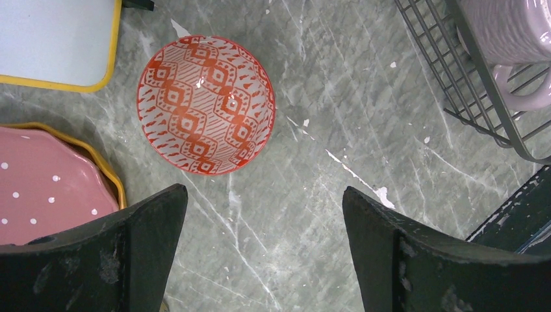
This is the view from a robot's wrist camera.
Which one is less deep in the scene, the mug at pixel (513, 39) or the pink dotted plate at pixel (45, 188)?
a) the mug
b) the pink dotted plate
a
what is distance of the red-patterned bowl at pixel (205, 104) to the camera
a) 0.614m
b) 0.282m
b
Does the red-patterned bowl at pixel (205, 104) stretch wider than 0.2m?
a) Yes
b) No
b
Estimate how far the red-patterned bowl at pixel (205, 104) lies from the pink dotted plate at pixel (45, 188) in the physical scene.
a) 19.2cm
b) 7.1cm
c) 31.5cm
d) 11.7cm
a
